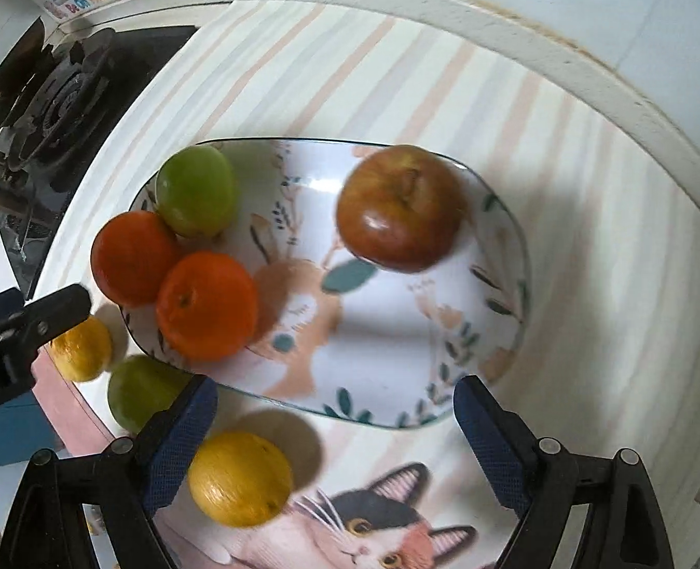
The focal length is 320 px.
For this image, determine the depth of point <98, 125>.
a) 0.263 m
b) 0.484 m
a
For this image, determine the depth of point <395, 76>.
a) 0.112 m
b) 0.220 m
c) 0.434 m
b
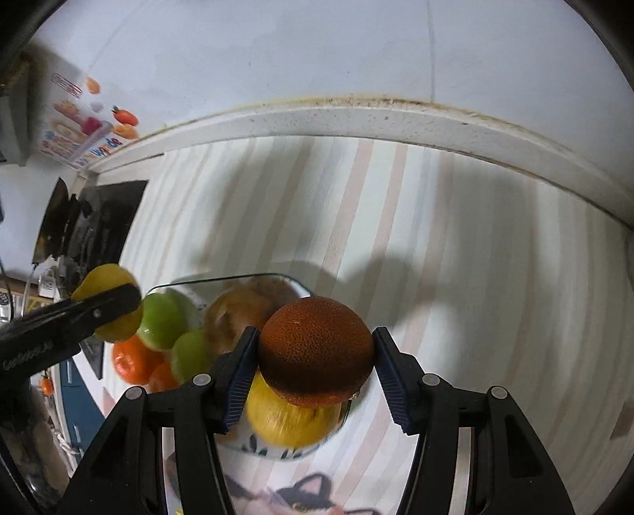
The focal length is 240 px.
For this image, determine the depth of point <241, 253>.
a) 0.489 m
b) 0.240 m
b
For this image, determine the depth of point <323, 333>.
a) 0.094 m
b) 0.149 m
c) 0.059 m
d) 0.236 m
a
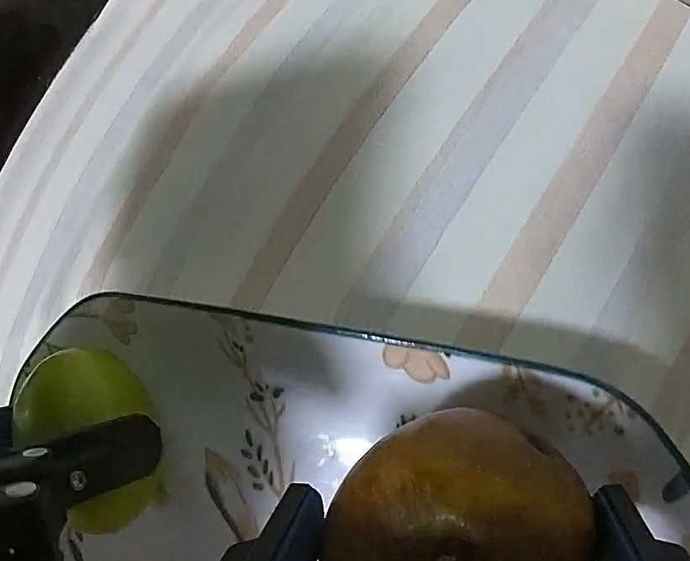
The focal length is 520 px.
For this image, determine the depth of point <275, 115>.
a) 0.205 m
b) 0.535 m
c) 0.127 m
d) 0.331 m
a
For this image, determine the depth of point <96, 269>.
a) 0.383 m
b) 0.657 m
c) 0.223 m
c
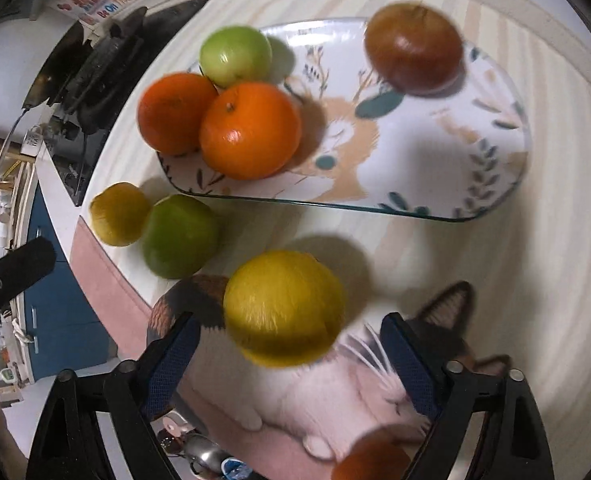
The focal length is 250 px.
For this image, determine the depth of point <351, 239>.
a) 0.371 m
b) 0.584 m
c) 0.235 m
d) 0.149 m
d
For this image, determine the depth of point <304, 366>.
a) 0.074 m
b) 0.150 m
b
